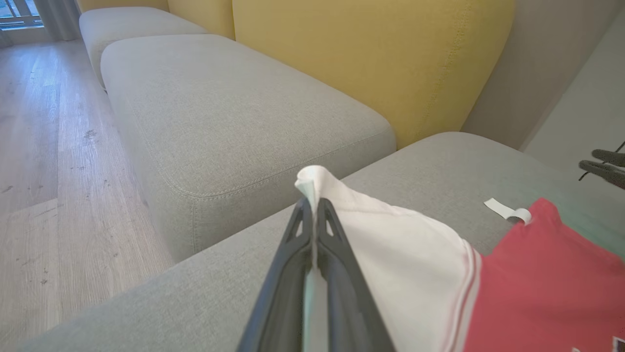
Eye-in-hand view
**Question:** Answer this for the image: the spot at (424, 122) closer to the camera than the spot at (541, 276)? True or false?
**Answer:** false

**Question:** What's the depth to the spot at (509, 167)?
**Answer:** about 428 mm

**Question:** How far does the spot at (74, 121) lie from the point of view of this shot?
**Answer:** about 1086 mm

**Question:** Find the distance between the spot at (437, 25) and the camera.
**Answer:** about 508 mm

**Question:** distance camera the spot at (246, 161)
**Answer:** about 406 mm

